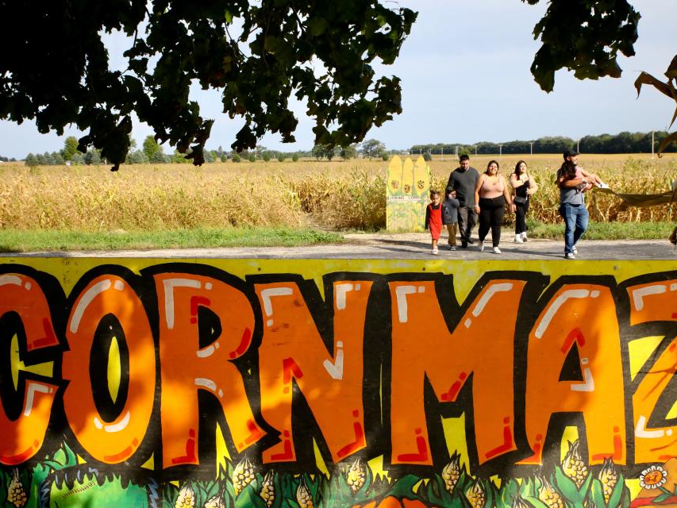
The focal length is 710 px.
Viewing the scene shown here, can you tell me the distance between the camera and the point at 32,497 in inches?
153

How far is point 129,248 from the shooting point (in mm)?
15338

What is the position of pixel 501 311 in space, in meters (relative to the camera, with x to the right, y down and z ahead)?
(0.88, 0.31, 3.81)

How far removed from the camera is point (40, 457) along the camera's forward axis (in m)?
3.92

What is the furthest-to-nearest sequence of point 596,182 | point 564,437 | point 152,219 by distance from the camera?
1. point 152,219
2. point 596,182
3. point 564,437

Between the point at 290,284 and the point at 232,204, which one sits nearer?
the point at 290,284

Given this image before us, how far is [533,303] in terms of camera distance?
12.5 ft

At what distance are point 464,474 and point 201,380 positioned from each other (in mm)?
1495

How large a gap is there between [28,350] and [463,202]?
35.7ft

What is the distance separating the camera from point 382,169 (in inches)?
955

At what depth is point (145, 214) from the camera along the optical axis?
18.9m

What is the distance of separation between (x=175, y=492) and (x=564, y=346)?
7.34 feet

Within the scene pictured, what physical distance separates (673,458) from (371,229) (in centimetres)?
1452

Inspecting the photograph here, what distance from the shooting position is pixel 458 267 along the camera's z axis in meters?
3.85

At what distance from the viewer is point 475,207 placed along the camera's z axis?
13022 mm

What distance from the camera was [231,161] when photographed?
216ft

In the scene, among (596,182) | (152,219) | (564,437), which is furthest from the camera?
(152,219)

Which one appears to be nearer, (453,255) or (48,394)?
(48,394)

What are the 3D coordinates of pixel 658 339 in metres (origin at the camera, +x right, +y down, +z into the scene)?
(1.69, 0.45, 3.74)

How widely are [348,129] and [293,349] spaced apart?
240 centimetres

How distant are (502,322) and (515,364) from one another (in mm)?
234

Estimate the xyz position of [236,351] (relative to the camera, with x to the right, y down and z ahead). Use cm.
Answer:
(-55, 53, 386)

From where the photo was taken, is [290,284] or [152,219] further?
[152,219]
